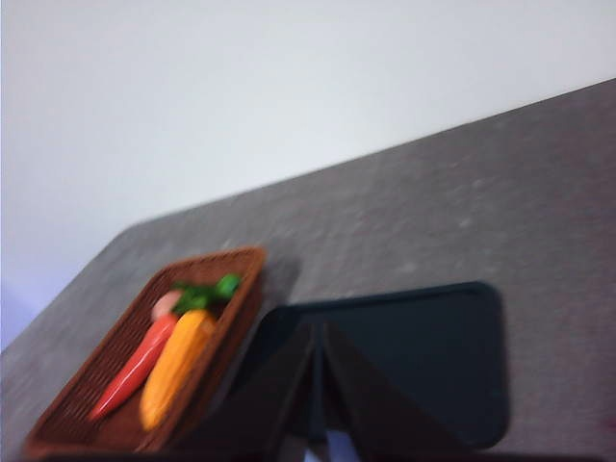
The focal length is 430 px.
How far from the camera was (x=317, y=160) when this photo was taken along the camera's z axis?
817 millimetres

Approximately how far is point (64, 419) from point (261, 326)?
23.7 centimetres

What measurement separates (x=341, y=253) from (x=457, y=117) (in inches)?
12.55

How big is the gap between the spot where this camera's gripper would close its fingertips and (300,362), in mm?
30

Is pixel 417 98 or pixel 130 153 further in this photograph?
pixel 130 153

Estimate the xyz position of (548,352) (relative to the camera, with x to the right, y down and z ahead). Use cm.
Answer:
(18.0, 9.6, 33.8)

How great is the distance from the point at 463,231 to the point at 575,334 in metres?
0.179

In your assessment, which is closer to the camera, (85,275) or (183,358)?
(183,358)

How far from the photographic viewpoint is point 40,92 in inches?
34.68

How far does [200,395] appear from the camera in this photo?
0.426 m

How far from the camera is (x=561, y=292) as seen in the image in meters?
0.376

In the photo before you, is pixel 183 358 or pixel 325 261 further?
pixel 325 261

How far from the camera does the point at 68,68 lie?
83.3cm

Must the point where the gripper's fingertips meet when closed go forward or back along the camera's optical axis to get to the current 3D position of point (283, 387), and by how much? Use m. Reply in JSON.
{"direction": "back", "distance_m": 0.040}

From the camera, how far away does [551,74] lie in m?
0.632

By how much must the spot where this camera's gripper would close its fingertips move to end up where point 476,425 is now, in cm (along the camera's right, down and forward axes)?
(11.5, 11.2, 19.1)

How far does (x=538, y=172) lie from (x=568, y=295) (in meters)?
0.202

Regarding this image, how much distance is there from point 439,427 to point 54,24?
0.958 metres

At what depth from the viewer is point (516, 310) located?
381 mm

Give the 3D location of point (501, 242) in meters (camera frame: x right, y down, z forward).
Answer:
(0.194, 0.013, 0.455)

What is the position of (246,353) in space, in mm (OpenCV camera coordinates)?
(-77, 140, 489)

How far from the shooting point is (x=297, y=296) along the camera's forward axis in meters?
0.534

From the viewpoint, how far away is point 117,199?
1.014 m

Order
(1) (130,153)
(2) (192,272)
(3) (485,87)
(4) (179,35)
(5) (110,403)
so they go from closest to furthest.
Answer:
(5) (110,403)
(2) (192,272)
(3) (485,87)
(4) (179,35)
(1) (130,153)

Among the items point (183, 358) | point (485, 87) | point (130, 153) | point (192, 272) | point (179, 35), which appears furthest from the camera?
point (130, 153)

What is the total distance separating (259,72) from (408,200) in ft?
1.148

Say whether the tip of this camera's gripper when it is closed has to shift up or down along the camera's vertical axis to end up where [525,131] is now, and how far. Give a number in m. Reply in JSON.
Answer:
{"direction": "up", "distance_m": 0.168}
